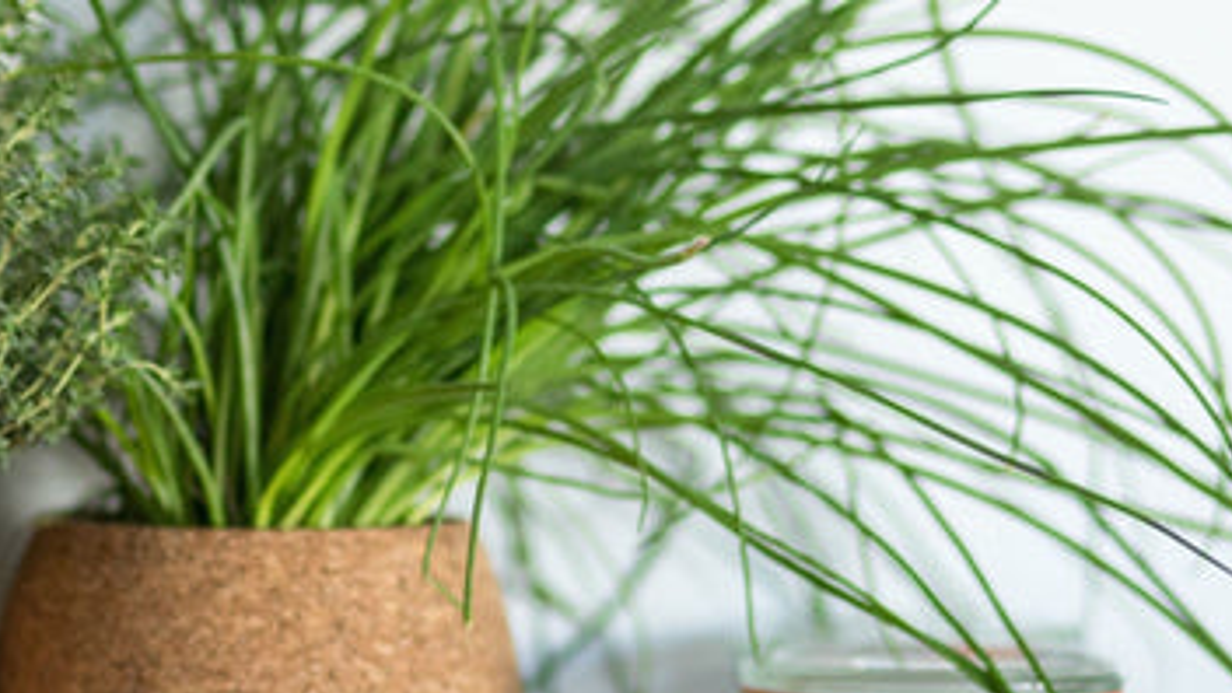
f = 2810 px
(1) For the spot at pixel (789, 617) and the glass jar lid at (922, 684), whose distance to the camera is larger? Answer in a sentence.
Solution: That would be the spot at pixel (789, 617).
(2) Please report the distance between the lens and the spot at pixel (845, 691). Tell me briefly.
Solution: Roughly 62.2 cm.
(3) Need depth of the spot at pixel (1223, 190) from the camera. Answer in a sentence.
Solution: The camera is 71.4 cm from the spot at pixel (1223, 190).
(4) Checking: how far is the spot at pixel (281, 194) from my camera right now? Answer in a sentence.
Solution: The spot at pixel (281, 194) sits about 65.1 cm away.
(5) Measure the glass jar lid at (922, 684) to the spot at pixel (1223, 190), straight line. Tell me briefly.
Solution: About 17.2 cm.
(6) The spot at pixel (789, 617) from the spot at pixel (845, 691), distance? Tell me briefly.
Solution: Roughly 10.4 cm in a straight line.
